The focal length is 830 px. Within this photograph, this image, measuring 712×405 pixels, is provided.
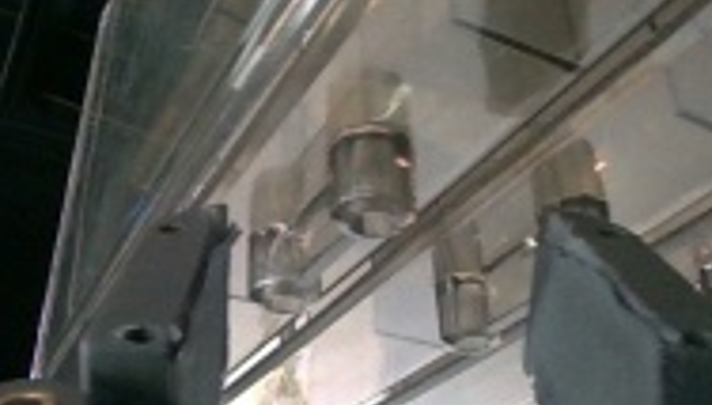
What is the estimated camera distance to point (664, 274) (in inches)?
3.20

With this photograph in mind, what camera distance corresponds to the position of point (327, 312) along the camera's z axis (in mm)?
133

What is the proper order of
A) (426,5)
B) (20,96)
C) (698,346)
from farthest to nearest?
(20,96) → (426,5) → (698,346)

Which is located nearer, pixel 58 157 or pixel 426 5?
pixel 426 5

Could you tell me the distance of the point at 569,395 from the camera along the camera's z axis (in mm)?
89

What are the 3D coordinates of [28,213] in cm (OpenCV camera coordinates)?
(-59.9, 2.1, 146.5)

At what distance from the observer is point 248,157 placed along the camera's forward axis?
9.3 centimetres

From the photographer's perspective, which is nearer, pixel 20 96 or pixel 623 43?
pixel 623 43

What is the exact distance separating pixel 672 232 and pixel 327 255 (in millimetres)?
42

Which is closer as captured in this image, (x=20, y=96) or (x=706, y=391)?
(x=706, y=391)

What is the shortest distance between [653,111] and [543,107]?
0.043 feet

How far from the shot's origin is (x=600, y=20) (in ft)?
0.299

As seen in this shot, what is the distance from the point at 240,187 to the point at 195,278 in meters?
0.017

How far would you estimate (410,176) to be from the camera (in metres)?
0.097

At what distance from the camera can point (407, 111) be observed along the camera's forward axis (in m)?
0.103

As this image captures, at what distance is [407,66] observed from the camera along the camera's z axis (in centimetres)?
9.8

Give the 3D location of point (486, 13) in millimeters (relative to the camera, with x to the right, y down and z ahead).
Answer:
(14, -21, 91)

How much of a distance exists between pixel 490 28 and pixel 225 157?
0.109 ft

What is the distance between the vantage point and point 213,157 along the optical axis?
96 mm

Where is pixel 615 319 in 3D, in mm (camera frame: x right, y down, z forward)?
(24, 11, 78)

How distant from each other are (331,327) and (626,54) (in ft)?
0.230

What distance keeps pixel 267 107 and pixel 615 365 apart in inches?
2.06

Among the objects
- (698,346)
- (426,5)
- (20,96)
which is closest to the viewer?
(698,346)
